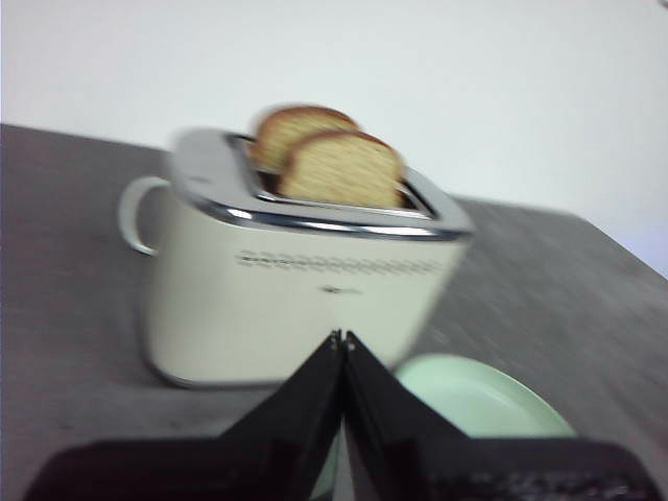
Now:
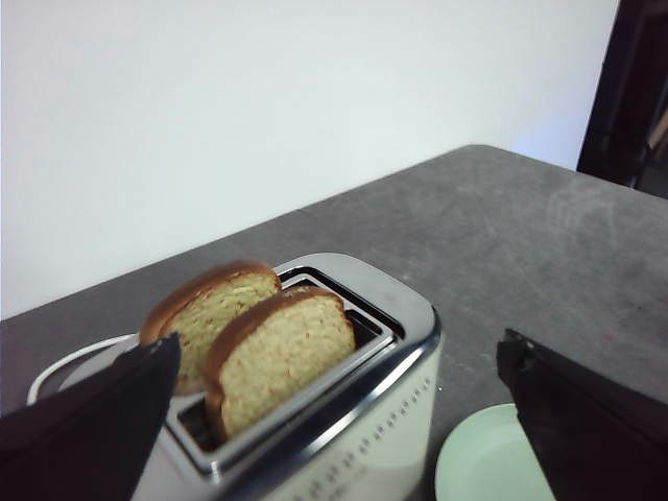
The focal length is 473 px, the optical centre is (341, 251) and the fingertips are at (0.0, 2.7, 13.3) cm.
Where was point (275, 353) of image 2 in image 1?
[339, 169]
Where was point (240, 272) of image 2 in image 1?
[336, 114]
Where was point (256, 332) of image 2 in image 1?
[334, 141]
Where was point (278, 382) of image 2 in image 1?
[330, 194]
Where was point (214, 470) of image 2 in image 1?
[260, 198]
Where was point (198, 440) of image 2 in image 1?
[258, 183]
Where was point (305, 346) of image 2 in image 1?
[360, 181]
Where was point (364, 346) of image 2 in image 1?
[401, 208]
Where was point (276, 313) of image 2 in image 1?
[353, 137]
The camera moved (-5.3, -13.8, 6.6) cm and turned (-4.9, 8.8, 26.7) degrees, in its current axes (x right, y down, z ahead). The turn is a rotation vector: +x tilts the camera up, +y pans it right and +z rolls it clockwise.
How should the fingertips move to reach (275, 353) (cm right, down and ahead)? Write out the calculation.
Match in image 1: (339, 169)
Lens distortion: small
Corrected for the turn = (339, 169) rotated by (4.9, -8.8, -26.7) degrees = (220, 153)
Disparity in y = 153 − 353 = -200 px
Pixels from centre = 153 − 251 = -98 px
Depth = (focal length × move down − pixels from centre × move ahead) ÷ disparity = (473 × (-13.8) − (-98) × 6.6) ÷ (-200) = (-6527.4 − (-646.8)) ÷ (-200) = -5880.6 ÷ (-200) = 29.4 cm
Right of the camera = (x − centre x) × depth ÷ focal length = (275 − 341) × 29.4 ÷ 473 = -4.1 cm
Down from the camera = (y − centre y) × depth ÷ focal length = (353 − 251) × 29.4 ÷ 473 = 6.3 cm
From the fingertips = (right, down, depth) − fingertips = (-4.1, 6.3, 29.4) − (0.0, 2.7, 13.3) = (-4.1, 3.6, 16.1) cm
Between the fingers? no
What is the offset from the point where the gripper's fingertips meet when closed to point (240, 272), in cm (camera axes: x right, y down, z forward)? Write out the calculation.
Match in image 1: (336, 114)
Lens distortion: small
Corrected for the turn = (336, 114) rotated by (4.9, -8.8, -26.7) degrees = (190, 102)
Disparity in y = 102 − 272 = -170 px
Pixels from centre = 102 − 251 = -149 px
Depth = (focal length × move down − pixels from centre × move ahead) ÷ disparity = (473 × (-13.8) − (-149) × 6.6) ÷ (-170) = (-6527.4 − (-983.4)) ÷ (-170) = -5544 ÷ (-170) = 32.6 cm
Right of the camera = (x − centre x) × depth ÷ focal length = (240 − 341) × 32.6 ÷ 473 = -7.0 cm
Down from the camera = (y − centre y) × depth ÷ focal length = (272 − 251) × 32.6 ÷ 473 = 1.4 cm
From the fingertips = (right, down, depth) − fingertips = (-7.0, 1.4, 32.6) − (0.0, 2.7, 13.3) = (-7.0, -1.3, 19.3) cm
Between the fingers? no
